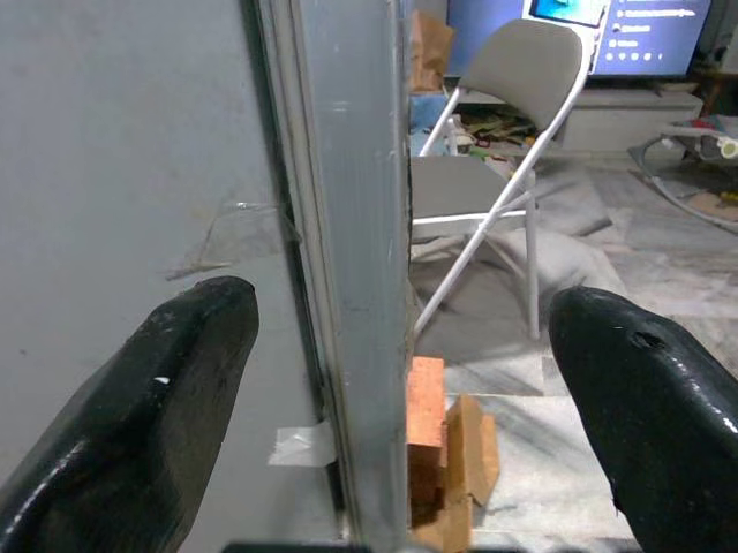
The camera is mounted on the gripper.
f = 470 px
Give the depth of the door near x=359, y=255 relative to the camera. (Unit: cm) roughly 18 cm
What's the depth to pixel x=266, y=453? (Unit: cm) roughly 25 cm
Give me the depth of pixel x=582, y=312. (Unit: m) roughly 0.09 m
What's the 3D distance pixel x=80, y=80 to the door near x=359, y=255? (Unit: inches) roughly 4 in
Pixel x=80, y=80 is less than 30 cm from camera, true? yep
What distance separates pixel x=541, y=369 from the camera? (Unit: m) roughly 1.14 m
